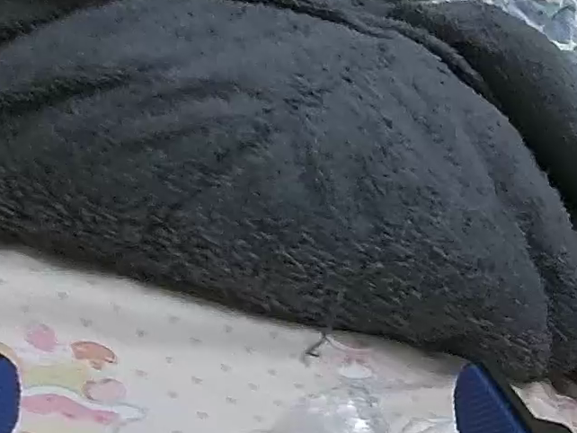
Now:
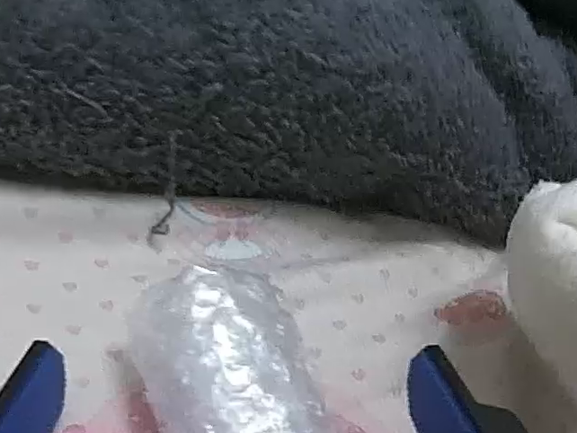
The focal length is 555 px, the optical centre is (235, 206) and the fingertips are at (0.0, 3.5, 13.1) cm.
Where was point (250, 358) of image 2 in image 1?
out of view
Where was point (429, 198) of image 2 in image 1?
[484, 348]
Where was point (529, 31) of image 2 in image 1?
[569, 230]
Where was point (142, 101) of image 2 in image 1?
[330, 268]
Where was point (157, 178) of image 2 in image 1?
[317, 316]
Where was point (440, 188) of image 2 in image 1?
[494, 342]
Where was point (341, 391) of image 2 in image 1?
out of view
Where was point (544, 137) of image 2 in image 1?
[566, 312]
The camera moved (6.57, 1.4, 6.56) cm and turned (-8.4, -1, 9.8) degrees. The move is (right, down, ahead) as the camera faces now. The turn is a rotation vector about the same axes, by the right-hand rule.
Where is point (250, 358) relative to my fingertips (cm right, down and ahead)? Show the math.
Same point in image 1: out of view, so can't triangulate
Depth by eye ≈ 11.8 cm
Right of the camera = (x - centre x) * depth / focal length = (250 - 235) * 11.8 / 555 = 0.3 cm
Down from the camera = (y - centre y) * depth / focal length = (358 - 206) * 11.8 / 555 = 3.2 cm
Offset = (right, down, depth) - fingertips = (0.3, 3.2, 11.8) - (0.0, 3.5, 13.1) = (0.3, -0.3, -1.3) cm
Would the fingertips close on that exact spot? yes
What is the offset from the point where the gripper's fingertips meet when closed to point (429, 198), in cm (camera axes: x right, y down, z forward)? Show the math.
Same point in image 1: (484, 348)
Lens distortion: too large to triangulate
Depth by eye ≈ 18.4 cm
Right of the camera ≈ 6.7 cm
Down from the camera ≈ -0.3 cm
Offset = (right, down, depth) - fingertips = (6.7, -0.3, 18.4) - (0.0, 3.5, 13.1) = (6.7, -3.8, 5.3) cm
Would the fingertips close on that exact spot? no
